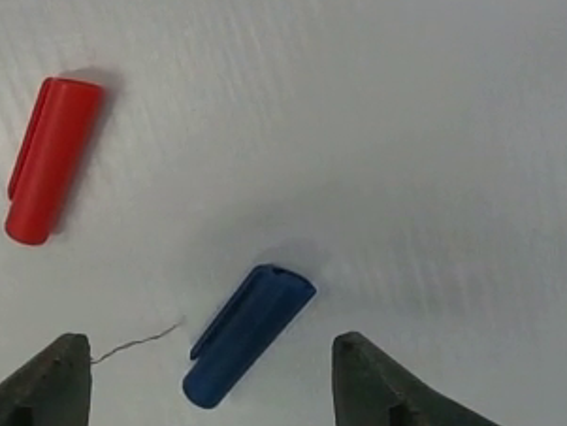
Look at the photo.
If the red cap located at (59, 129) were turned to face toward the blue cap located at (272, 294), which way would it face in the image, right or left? Right
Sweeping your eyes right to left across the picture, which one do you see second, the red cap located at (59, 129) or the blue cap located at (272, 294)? The red cap
